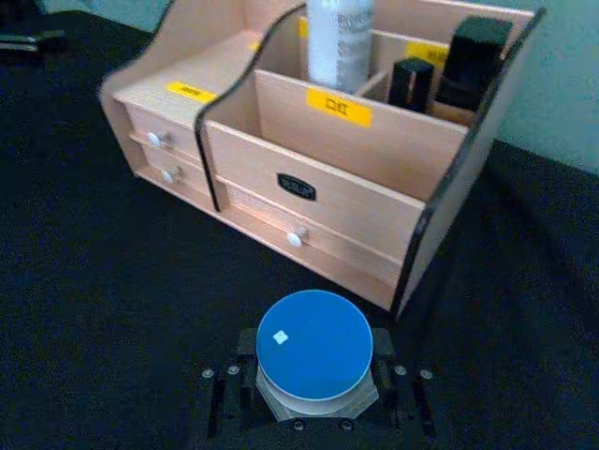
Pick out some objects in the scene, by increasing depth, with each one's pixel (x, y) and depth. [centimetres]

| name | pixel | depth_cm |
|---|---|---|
| white bottle | [340, 31] | 23.1 |
| wooden desk organizer | [219, 112] | 26.1 |

